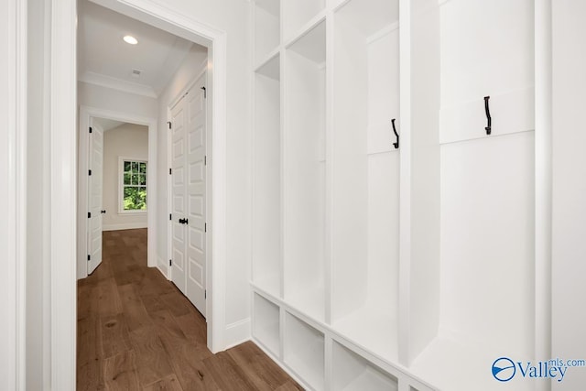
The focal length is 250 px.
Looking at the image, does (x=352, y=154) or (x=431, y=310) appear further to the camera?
(x=352, y=154)

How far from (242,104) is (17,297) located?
171 centimetres

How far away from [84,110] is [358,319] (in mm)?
4335

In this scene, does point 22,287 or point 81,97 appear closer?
point 22,287

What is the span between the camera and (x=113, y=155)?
7418mm

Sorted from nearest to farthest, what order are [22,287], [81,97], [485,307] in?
[22,287]
[485,307]
[81,97]

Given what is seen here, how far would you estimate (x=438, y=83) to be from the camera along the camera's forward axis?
1291 mm

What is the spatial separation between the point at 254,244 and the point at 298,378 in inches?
38.1

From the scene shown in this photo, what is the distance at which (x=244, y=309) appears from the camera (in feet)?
6.69

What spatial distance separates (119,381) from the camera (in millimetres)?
1581

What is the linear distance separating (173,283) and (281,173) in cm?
258

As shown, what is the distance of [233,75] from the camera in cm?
199

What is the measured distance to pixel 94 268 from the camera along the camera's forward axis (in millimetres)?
3834

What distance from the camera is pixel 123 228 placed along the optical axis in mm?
7789

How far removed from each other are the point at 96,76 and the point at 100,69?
0.23 metres

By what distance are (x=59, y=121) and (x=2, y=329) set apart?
100 centimetres

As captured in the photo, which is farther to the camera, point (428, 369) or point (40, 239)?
point (40, 239)

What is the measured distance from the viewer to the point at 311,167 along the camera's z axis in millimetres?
1896

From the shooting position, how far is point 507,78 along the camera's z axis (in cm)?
110

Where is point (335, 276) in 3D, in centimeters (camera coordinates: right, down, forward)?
(24, 46, 139)

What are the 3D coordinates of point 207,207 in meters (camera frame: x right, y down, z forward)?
(-0.71, 0.10, 2.04)

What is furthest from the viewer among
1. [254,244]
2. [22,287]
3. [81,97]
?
[81,97]

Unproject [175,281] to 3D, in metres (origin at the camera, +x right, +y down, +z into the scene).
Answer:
(-1.56, 1.14, 3.27)
